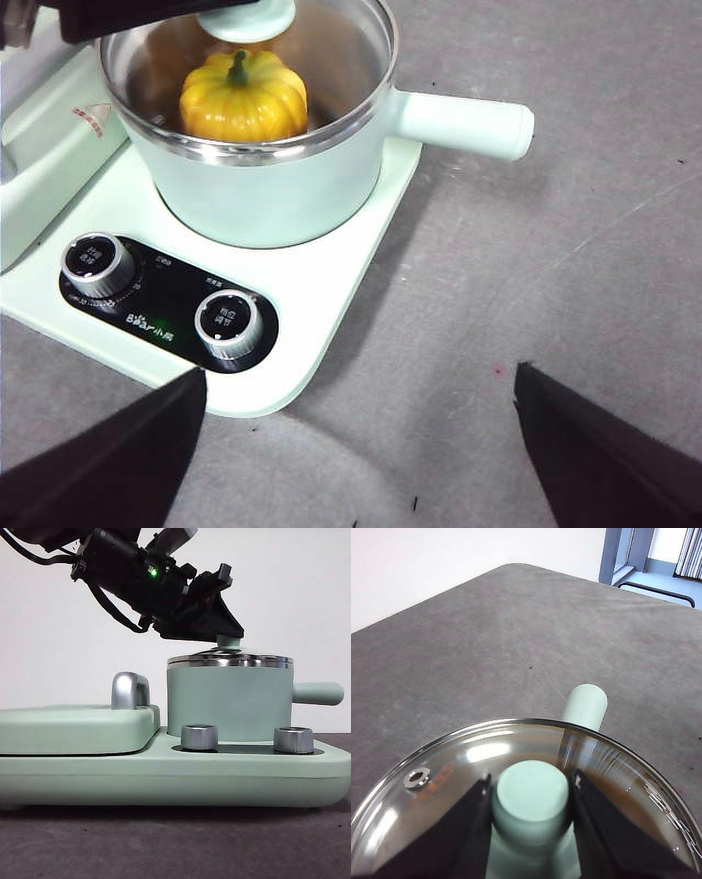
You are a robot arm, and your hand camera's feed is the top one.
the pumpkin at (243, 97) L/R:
Left.
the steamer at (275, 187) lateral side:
Left.
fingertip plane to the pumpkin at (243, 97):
21.3 cm.
